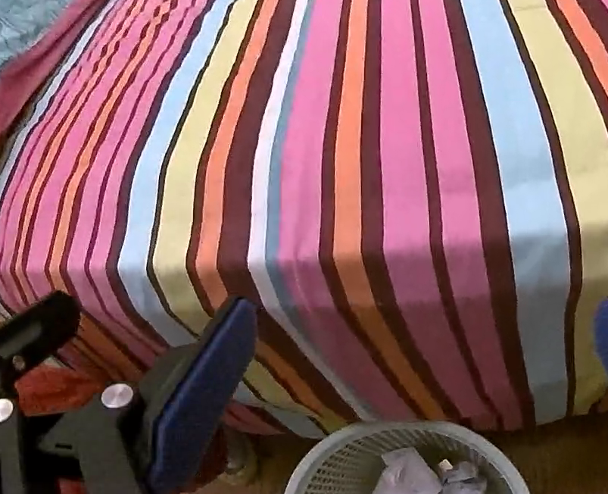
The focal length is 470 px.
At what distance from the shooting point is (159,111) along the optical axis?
1.302 feet

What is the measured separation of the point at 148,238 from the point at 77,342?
7.94 inches

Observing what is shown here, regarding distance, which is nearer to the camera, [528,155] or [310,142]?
[528,155]

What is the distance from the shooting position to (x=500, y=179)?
0.239 meters

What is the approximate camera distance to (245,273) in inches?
11.46

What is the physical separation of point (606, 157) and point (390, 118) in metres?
0.137

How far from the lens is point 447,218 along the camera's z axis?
244mm

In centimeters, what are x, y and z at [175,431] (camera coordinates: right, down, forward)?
(-2.6, 3.5, 8.1)

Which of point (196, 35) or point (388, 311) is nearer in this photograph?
point (388, 311)

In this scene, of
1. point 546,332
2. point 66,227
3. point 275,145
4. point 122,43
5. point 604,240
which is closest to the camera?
point 604,240

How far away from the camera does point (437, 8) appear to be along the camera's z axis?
1.085ft

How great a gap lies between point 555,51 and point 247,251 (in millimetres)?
246

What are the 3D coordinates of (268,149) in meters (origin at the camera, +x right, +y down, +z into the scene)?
(-0.025, -0.065, 0.314)

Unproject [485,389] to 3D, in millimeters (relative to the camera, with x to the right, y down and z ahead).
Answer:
(140, 120, 346)

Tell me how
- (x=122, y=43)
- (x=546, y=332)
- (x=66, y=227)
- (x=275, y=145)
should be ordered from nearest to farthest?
(x=546, y=332)
(x=275, y=145)
(x=66, y=227)
(x=122, y=43)

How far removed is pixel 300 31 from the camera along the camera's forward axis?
385 mm

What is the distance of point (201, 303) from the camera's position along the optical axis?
0.317 meters

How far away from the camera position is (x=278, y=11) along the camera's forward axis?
418 mm

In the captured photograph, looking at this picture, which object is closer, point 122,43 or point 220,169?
point 220,169

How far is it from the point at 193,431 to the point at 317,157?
22.8 cm

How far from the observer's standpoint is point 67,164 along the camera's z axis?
425 mm

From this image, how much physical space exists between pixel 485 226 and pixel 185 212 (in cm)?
20.3

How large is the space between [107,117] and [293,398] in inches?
12.78
